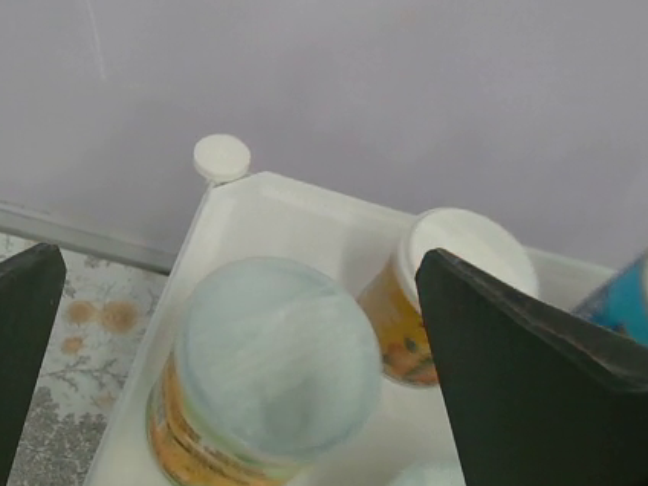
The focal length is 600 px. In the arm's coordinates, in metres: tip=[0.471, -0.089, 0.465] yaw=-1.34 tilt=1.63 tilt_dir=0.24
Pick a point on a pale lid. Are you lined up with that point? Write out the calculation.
Pale lid: pixel (469, 236)
Where the gripper would land if lowered vertically: (203, 377)
Gap right in the picture ~ 0.123 m
Gap up in the picture ~ 0.084 m
Picture right, in the arm's axes = (cos(yaw), sin(yaw)) = (cos(-1.34), sin(-1.34)) = (0.229, -0.973)
Picture up, in the arm's axes = (-sin(yaw), cos(yaw)) = (0.973, 0.229)
Move = gap right * picture right + gap up * picture up = 0.123 * (0.229, -0.973) + 0.084 * (0.973, 0.229) = (0.110, -0.100) m
Target = tip + move = (0.471, -0.089) + (0.110, -0.100) = (0.581, -0.189) m
Distance to move = sqrt(0.110**2 + (-0.100)**2) = 0.149 m
Lined up (within 0.02 m)? 0.149 >= 0.02, so no
